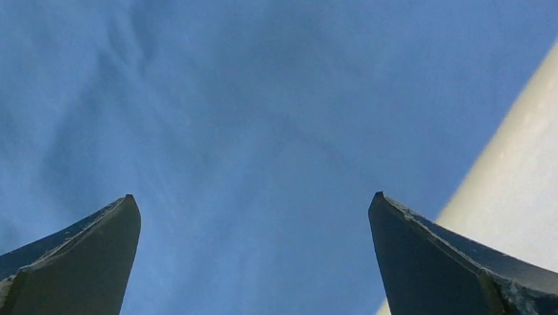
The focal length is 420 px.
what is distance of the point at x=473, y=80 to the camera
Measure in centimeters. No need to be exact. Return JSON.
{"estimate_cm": 31}

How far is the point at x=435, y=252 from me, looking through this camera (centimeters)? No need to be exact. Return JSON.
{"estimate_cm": 10}

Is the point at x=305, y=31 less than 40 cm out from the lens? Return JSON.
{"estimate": true}

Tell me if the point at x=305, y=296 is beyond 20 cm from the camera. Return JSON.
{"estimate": true}

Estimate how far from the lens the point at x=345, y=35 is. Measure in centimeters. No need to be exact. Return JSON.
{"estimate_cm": 25}

